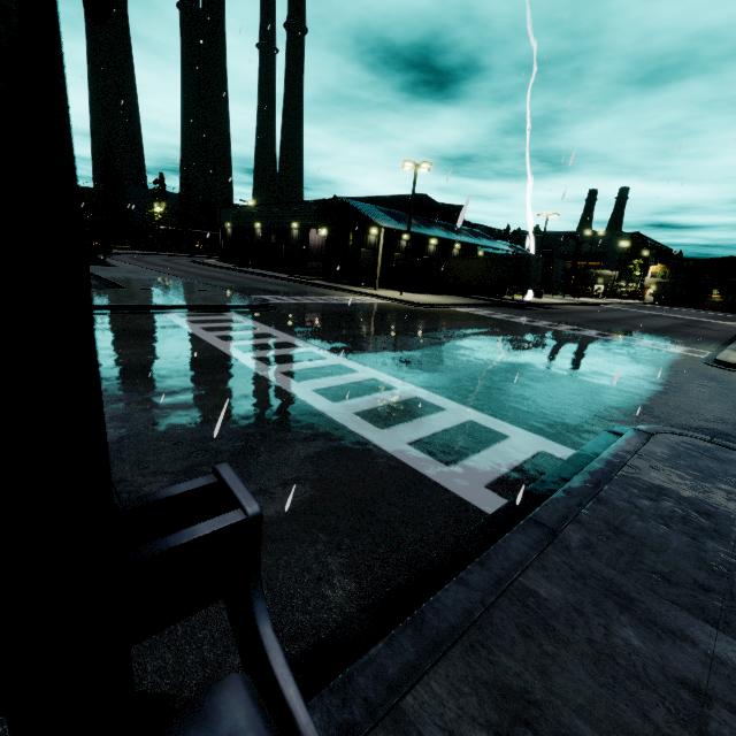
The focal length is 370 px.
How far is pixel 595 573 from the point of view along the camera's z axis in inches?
133

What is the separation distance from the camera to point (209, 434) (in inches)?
224

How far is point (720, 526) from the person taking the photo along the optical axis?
4246 mm

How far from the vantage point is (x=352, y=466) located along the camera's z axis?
17.1 ft

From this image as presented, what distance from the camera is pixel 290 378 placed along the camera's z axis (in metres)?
8.53

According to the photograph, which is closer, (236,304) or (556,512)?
(556,512)

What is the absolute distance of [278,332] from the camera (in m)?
13.2

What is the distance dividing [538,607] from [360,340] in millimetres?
10817

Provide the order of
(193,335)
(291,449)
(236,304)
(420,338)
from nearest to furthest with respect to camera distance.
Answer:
(291,449) → (193,335) → (420,338) → (236,304)

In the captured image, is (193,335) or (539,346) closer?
(193,335)

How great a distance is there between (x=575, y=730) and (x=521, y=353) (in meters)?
12.8

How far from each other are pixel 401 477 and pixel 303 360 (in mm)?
5794

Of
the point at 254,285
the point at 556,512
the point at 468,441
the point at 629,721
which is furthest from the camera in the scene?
the point at 254,285

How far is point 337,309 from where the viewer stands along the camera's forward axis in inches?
805

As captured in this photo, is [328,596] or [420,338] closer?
[328,596]

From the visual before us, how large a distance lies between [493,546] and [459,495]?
1252mm

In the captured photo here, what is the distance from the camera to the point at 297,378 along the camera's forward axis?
8578 mm

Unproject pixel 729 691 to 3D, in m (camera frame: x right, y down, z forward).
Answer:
(2.43, 2.18, 2.47)

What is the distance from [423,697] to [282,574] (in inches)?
61.7

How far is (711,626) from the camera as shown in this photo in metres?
2.95

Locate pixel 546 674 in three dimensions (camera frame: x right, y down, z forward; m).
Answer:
(1.20, 2.05, 2.47)

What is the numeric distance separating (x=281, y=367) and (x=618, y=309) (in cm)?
4803

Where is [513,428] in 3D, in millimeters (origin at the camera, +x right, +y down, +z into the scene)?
(2783, 1155, 7039)
